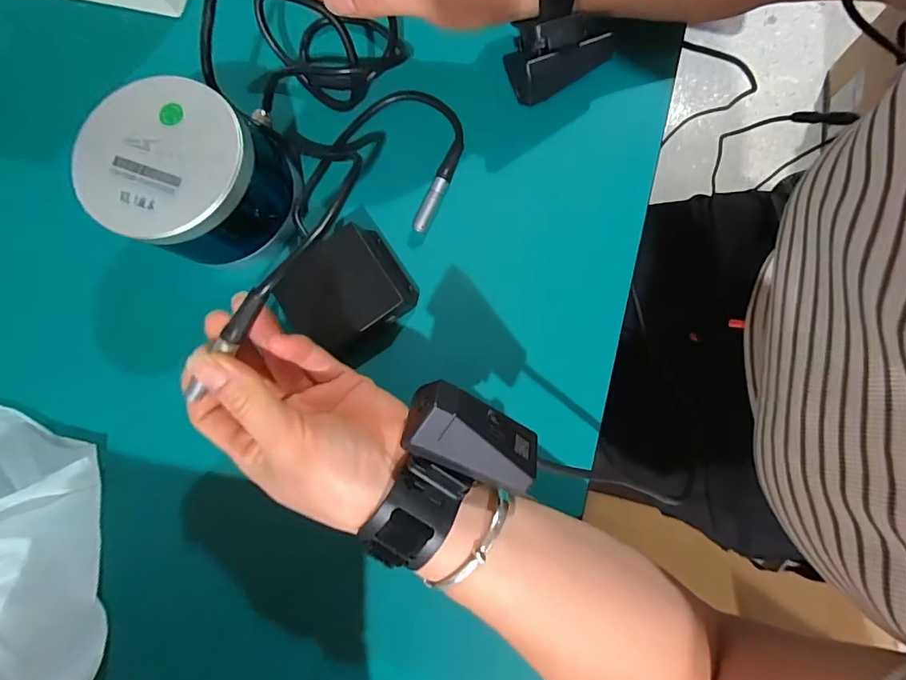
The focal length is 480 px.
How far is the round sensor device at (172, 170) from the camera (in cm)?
30.9
